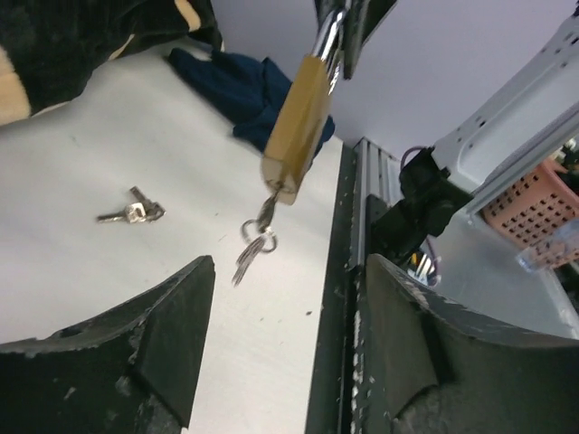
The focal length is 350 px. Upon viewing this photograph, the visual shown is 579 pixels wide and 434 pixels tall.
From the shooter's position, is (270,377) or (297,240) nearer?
(270,377)

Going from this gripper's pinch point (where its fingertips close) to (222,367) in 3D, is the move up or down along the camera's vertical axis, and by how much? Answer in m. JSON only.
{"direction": "down", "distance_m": 0.104}

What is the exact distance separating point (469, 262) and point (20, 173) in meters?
0.675

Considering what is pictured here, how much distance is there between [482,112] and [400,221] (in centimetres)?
16.8

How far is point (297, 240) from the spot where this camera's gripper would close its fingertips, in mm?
290

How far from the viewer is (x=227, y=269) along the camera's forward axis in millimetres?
353

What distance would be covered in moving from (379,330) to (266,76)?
0.545 m

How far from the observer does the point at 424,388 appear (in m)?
0.083

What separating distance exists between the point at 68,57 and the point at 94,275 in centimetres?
19.7

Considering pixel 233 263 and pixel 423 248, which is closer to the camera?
pixel 233 263

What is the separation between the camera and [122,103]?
42.8 cm

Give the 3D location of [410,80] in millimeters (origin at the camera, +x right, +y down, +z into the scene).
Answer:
(223, -263, 682)

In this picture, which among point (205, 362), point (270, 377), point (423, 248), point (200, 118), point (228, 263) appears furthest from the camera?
point (423, 248)

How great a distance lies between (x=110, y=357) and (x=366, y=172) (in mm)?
639

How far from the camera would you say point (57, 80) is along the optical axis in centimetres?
31.0

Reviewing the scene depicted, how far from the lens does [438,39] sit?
0.628m

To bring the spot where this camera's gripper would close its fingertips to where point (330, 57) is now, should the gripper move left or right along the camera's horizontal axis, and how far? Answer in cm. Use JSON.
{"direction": "right", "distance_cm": 1.9}

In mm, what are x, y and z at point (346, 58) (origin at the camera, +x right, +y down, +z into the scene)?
(27, -81, 181)

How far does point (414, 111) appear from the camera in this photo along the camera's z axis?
718 mm

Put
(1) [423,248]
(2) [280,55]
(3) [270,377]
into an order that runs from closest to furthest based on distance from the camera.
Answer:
(3) [270,377] → (1) [423,248] → (2) [280,55]

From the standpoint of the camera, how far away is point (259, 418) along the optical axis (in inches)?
10.88

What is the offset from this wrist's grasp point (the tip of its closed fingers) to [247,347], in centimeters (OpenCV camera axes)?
(-4.0, 9.7, 16.2)

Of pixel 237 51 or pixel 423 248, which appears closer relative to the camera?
pixel 423 248

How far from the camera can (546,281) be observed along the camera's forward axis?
804mm

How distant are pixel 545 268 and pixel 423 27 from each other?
2.138ft

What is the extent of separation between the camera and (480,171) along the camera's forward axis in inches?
16.22

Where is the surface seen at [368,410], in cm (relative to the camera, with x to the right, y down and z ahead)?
(7.0, 18.4, 33.2)
